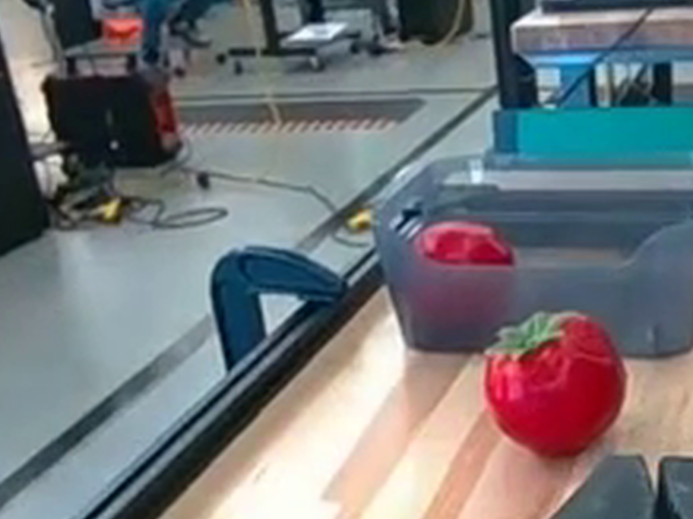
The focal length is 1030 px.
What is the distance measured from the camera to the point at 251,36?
20.123 ft

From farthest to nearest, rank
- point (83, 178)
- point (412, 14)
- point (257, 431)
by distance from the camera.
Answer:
point (412, 14) → point (83, 178) → point (257, 431)

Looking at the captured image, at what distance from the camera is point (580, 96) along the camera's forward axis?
183.2 cm

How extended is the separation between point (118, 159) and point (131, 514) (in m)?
4.436

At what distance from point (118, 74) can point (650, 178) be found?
4.227m

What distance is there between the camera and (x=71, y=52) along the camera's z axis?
4.808m

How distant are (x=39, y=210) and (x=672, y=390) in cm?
383.1

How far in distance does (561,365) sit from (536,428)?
32mm

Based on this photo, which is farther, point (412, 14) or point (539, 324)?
point (412, 14)

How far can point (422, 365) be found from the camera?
1.960ft

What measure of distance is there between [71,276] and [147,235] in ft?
1.281

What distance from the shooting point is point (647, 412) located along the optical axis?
503 mm

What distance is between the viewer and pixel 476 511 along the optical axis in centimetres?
45.4

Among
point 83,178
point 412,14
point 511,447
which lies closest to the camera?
point 511,447

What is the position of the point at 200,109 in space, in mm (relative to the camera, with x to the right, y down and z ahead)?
(-716, -771, 5683)

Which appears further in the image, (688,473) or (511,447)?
(511,447)

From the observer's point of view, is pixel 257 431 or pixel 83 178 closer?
pixel 257 431

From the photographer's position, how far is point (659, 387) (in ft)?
1.723

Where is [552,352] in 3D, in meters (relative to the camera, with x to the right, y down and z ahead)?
(0.095, 0.043, 0.464)

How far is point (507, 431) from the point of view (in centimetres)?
47.8

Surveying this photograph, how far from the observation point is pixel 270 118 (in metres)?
5.363

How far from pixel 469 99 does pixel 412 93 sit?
0.403 metres

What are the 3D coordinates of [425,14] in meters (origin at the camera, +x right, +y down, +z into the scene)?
(0.477, -1.400, 6.021)
